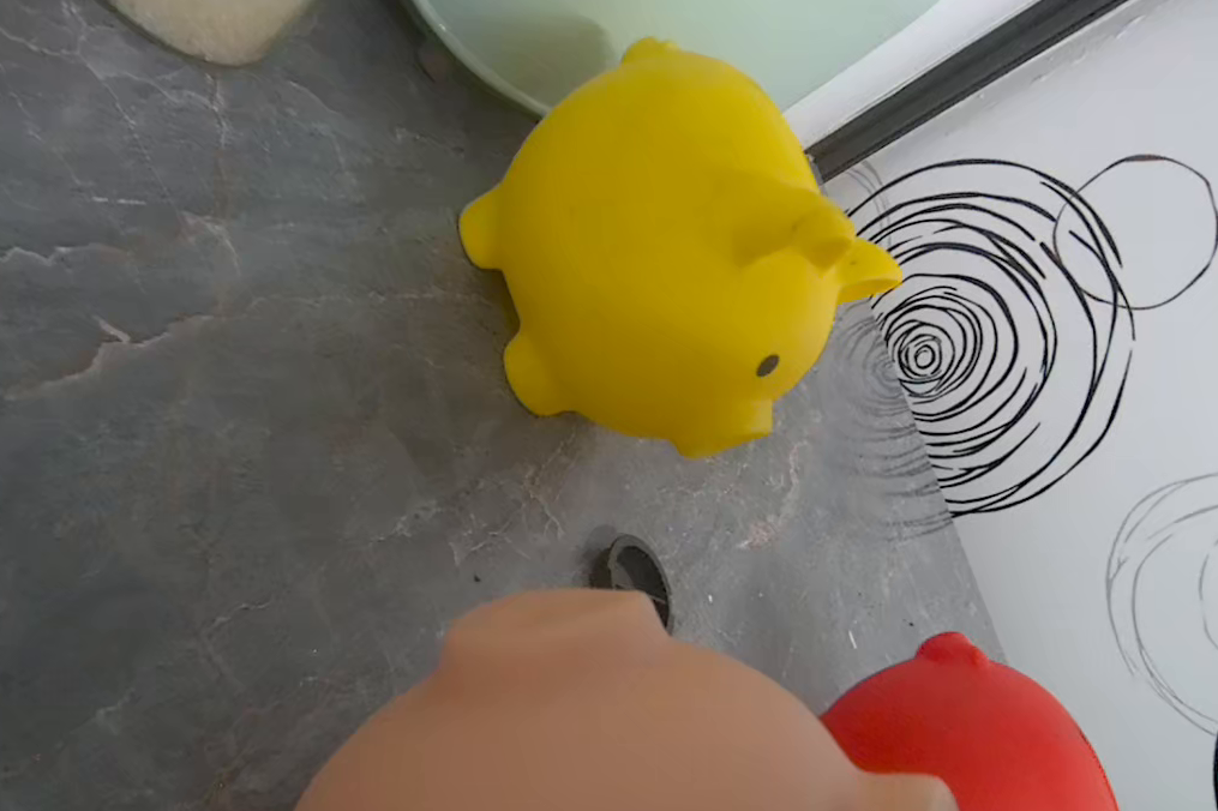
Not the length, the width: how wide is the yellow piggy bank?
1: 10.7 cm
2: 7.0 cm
1
